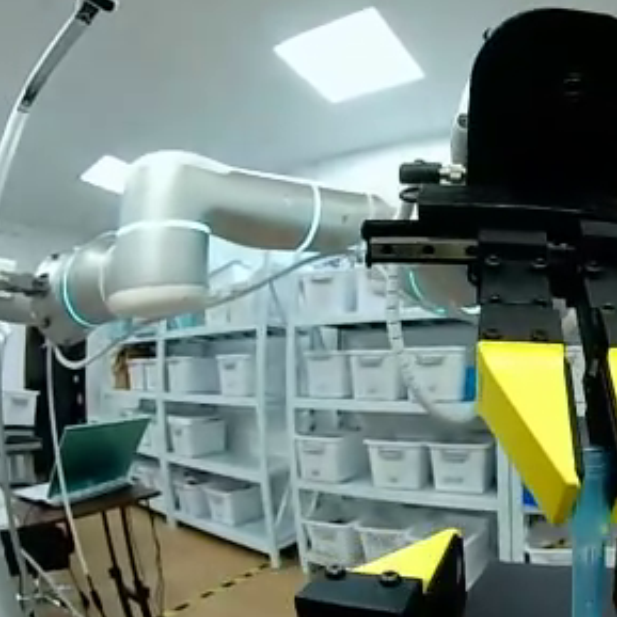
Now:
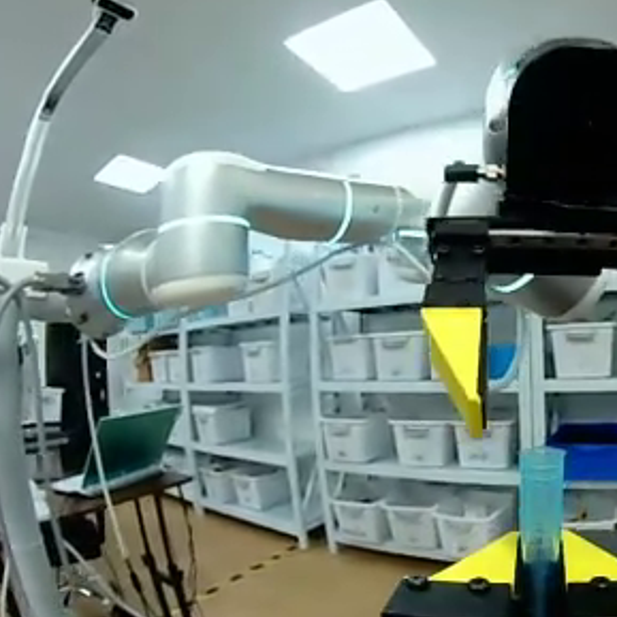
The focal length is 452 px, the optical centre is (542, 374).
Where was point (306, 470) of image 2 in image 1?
[279, 488]
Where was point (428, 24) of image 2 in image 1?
[417, 36]
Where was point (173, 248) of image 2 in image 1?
[131, 253]
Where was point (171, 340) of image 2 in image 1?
[149, 348]
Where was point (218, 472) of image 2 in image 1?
[192, 486]
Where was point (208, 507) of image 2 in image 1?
[181, 520]
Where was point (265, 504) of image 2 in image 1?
[238, 521]
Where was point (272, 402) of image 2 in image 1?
[246, 416]
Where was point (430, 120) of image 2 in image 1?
[418, 134]
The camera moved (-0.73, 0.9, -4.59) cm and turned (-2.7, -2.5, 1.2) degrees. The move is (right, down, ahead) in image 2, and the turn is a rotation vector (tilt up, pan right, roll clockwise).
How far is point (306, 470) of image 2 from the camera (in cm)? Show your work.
Same point in image 1: (279, 488)
Lens distortion: too large to triangulate
Depth ≈ 254.0 cm
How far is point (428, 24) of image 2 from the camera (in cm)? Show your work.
Same point in image 1: (417, 36)
Lens distortion: too large to triangulate
Depth ≈ 162.9 cm
